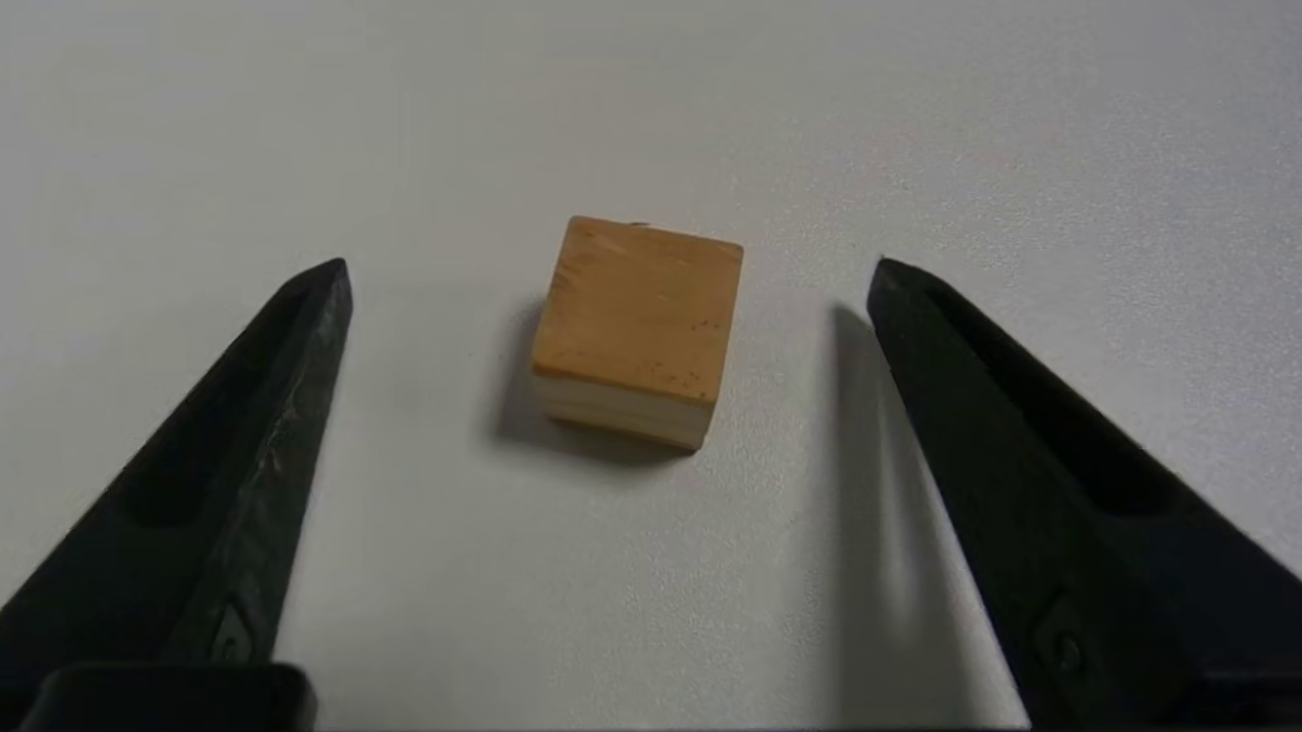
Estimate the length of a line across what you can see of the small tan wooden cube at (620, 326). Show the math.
Actual span ≈ 2.6 cm
Opposite edges: (541, 309), (727, 350)
Apparent span = √((727 - 541)² + (350 - 309)²) = 190 px
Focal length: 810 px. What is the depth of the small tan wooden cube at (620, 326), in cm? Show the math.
Distance = focal length × actual span / apparent span = 810 × 2.6 / 190 = 11.1 cm
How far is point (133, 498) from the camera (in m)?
0.076
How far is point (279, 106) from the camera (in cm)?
16.2
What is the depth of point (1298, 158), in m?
0.153
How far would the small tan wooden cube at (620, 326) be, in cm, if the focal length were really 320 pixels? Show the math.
Distance = focal length × actual span / apparent span = 320 × 2.6 / 190 = 4.4 cm
